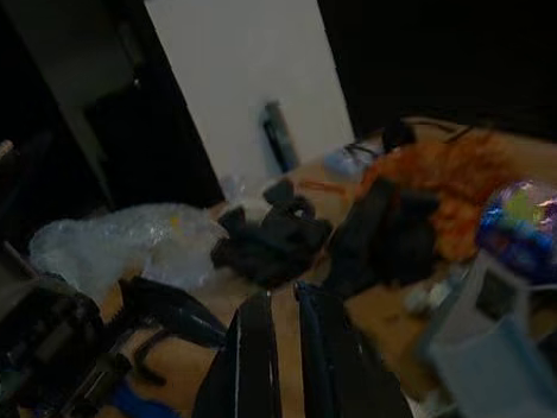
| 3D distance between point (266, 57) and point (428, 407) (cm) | 70.5 |
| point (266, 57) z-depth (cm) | 86.1 |
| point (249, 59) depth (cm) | 85.3 |
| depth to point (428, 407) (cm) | 27.5 |
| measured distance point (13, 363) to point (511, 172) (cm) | 38.2 |
